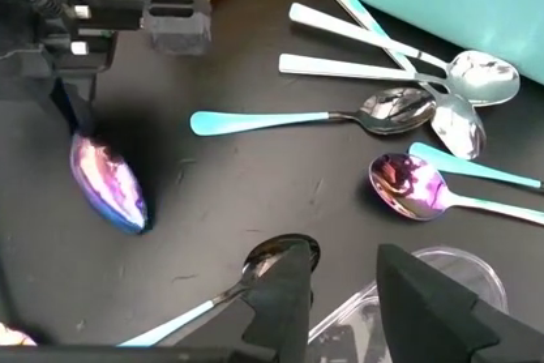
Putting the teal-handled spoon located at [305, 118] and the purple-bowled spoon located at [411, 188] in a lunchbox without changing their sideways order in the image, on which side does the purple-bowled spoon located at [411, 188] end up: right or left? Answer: Right.
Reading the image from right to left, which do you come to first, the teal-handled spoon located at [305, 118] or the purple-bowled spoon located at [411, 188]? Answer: The purple-bowled spoon.
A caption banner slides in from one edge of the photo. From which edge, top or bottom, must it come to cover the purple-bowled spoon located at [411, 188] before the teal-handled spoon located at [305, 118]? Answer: Bottom.
